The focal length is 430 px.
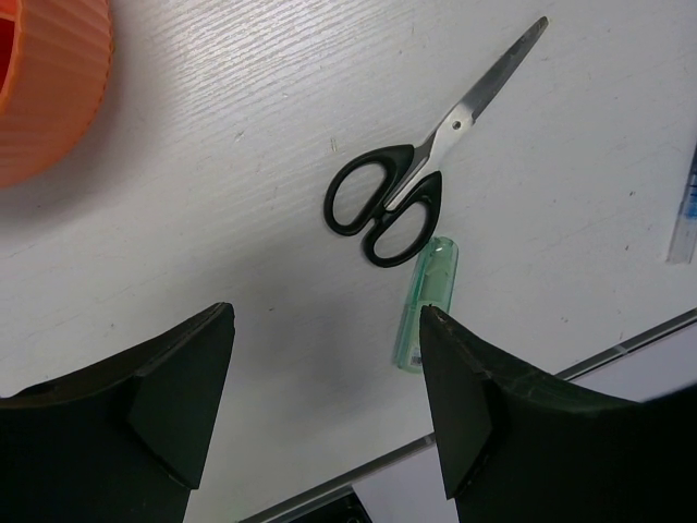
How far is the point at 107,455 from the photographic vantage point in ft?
0.234

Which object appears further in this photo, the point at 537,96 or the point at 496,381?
the point at 537,96

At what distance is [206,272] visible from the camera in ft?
0.781

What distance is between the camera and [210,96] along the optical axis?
21.2 centimetres

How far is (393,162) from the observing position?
23.0 centimetres

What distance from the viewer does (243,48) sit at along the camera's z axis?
208 millimetres

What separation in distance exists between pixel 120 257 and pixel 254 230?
7.3 cm

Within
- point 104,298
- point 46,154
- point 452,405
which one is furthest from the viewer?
point 104,298

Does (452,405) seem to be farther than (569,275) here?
No

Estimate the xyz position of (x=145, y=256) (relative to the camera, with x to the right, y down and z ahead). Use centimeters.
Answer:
(-10.6, -0.5, 23.1)

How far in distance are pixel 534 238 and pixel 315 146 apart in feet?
0.472

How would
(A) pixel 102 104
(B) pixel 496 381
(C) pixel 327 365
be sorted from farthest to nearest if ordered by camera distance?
(C) pixel 327 365 → (A) pixel 102 104 → (B) pixel 496 381

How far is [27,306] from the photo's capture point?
0.754 feet

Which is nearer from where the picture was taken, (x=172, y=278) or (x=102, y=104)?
(x=102, y=104)

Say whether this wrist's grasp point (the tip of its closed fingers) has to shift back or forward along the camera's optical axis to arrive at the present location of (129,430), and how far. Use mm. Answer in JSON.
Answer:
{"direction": "back", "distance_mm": 71}

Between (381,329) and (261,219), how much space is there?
0.324 feet

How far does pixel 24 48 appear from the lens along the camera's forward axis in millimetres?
122

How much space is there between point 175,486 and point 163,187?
0.530ft

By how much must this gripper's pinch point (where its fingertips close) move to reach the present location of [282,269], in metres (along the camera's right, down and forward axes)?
(-0.027, -0.014, 0.095)

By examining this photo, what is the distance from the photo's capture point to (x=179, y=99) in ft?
0.691

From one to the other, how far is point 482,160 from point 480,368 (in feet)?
0.594

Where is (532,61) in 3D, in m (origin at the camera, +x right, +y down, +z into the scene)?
(0.104, -0.111, 0.229)

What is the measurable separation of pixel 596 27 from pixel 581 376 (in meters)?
0.217

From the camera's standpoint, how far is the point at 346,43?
0.702 ft

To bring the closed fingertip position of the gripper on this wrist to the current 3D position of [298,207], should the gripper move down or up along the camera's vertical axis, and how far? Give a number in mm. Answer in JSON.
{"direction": "up", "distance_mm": 49}

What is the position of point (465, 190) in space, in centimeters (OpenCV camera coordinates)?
(7.2, -4.3, 24.6)

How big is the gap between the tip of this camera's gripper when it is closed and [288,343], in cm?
11.6
